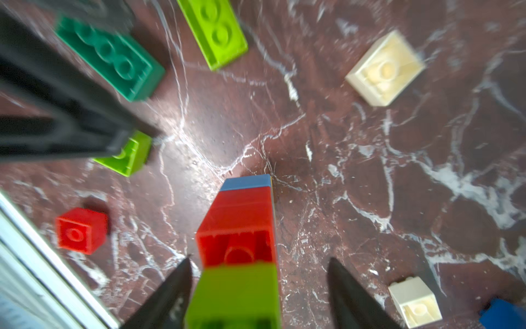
Query: Looking at the image, does the light green square lego brick at [126, 162] sit to the right of the end effector?
Result: No
Query: How does the arm need to move the fingertips, in the gripper frame, to reach the lime green square lego brick at [211, 17]? Roughly is fine. Spell it out.
Result: Four centimetres left, then twelve centimetres up, then ten centimetres forward
Query: Would the light green square lego brick at [126, 162] remain out ahead of the end effector after it moves 10 centimetres forward?
Result: No
Query: For the light green square lego brick at [126, 162], give the up-or-down offset from the gripper's boresight in the wrist image. Roughly is fine. Spell it out.
Result: Two centimetres up
